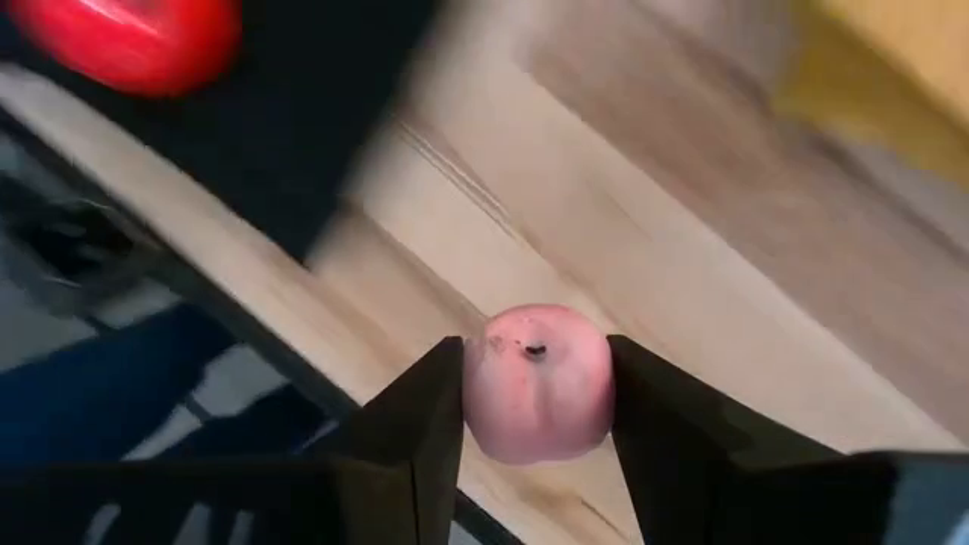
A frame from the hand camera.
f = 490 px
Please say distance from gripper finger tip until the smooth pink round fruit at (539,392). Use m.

0.022

